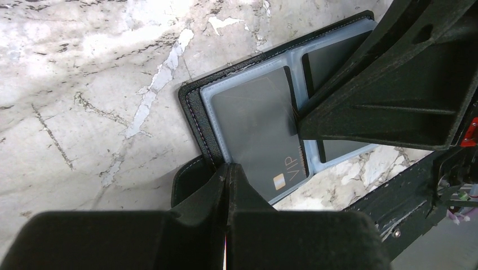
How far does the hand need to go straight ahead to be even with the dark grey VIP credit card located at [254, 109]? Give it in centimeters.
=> 2.7 centimeters
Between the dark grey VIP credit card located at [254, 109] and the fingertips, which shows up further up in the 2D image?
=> The dark grey VIP credit card located at [254, 109]
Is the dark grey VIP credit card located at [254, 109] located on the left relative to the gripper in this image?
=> No
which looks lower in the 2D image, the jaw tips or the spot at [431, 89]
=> The jaw tips
